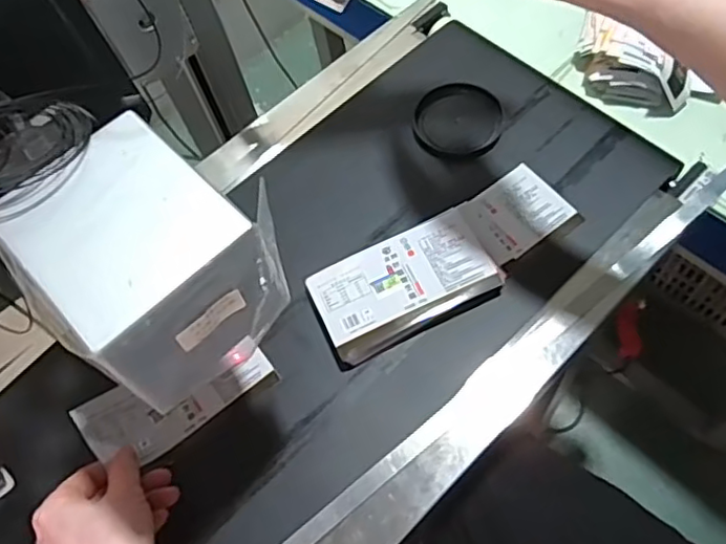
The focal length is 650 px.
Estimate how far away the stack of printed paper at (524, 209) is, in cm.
61.3
